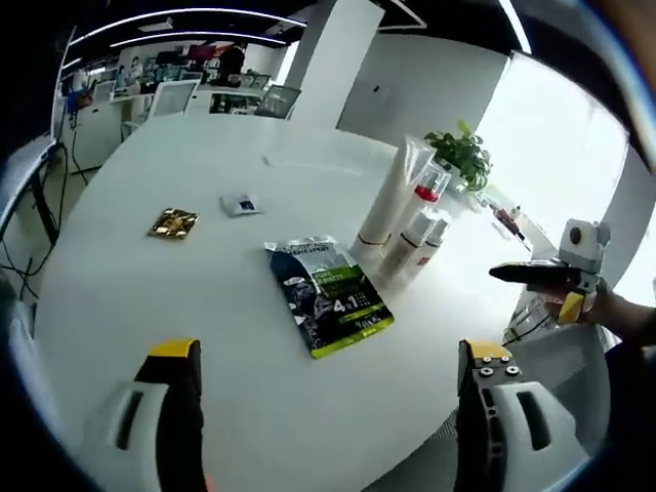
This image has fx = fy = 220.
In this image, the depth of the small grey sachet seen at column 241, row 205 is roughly 31.8 cm.
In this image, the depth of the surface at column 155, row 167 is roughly 32.3 cm.
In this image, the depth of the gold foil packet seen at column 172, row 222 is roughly 24.1 cm.
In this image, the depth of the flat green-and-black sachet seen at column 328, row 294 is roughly 24.8 cm.
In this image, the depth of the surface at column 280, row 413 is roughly 13.8 cm.
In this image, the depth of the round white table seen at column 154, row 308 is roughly 15.8 cm.
